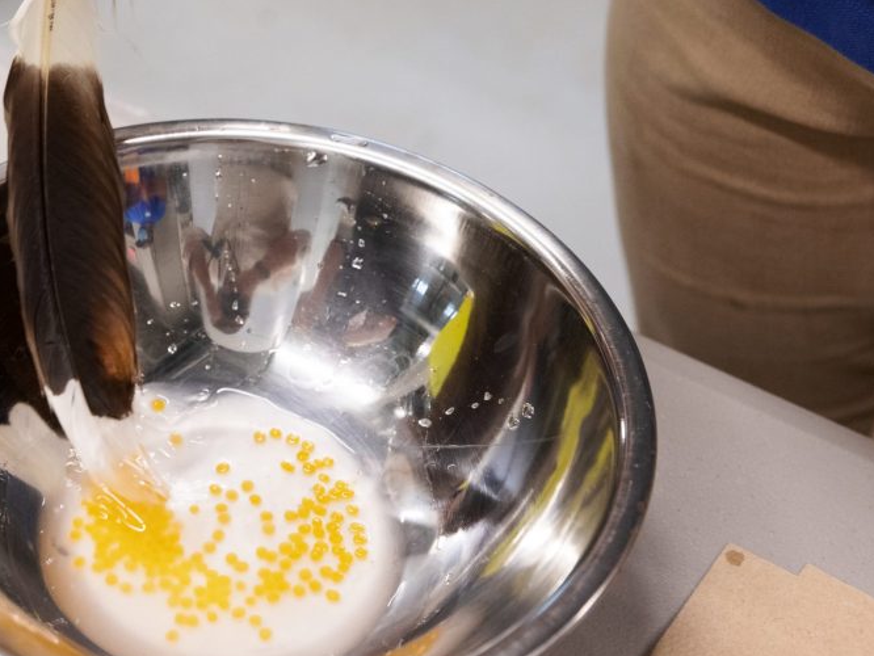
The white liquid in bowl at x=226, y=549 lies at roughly 71.5 centimeters from the camera.
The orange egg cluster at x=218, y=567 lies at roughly 71.0 centimeters from the camera.
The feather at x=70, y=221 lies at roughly 70.9 centimeters from the camera.
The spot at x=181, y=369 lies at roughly 78.3 centimeters from the camera.
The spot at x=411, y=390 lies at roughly 76.5 centimeters from the camera.
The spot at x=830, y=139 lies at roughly 85.7 centimeters from the camera.
